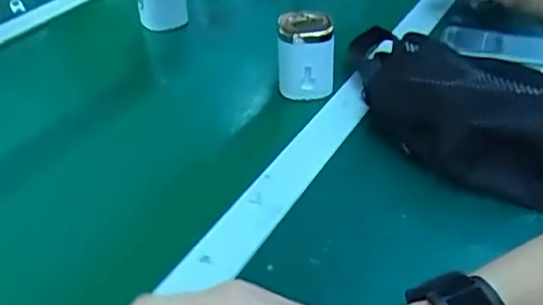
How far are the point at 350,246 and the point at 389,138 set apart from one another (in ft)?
0.396

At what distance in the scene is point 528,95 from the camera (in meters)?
0.499

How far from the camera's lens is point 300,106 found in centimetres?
62.3

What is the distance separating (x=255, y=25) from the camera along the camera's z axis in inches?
36.04

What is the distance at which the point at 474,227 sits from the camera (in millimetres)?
449

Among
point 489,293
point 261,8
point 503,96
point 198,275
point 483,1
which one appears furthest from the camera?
point 261,8

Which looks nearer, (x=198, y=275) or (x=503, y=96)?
(x=198, y=275)

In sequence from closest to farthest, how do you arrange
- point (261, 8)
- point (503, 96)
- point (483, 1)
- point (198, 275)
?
1. point (198, 275)
2. point (503, 96)
3. point (483, 1)
4. point (261, 8)

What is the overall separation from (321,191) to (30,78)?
0.443m

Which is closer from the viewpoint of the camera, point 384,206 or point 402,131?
point 384,206

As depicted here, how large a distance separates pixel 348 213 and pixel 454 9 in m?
0.397

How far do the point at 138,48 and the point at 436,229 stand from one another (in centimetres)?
50.3

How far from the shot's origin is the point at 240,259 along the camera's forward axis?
0.432 meters

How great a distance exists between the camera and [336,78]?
0.621 m

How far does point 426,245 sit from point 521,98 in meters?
0.155

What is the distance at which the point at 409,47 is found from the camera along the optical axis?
0.573m

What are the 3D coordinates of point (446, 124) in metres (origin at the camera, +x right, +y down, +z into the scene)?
(0.142, -0.023, 0.488)

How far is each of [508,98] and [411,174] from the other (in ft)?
0.342

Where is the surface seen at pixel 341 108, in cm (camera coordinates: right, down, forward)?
(6.8, -4.2, 59.3)

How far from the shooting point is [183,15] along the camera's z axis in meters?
0.757

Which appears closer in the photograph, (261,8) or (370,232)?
(370,232)

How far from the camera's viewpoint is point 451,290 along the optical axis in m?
0.320

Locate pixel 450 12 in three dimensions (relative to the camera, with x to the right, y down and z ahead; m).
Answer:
(0.223, -0.174, 0.751)
